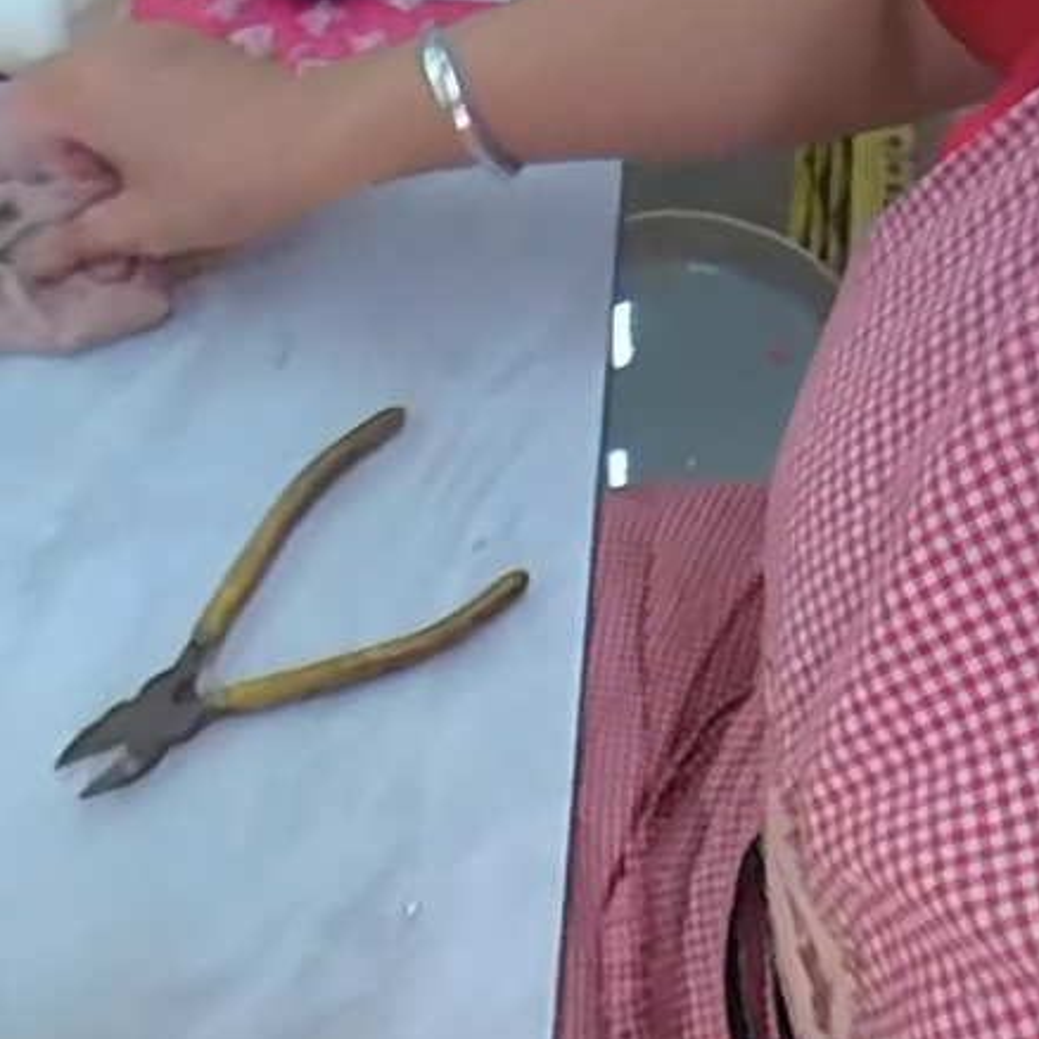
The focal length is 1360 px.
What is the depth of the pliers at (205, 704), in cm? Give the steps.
Opposite edges: (57, 769), (528, 577)
Physical size parallel to the image plane ≈ 17.0 cm
Size in pixels = √((528 − 57)² + (769 − 577)²) = 509 px
Depth = focal length × physical size / size in pixels = 1360 × 17.0 / 509 = 45.4 cm
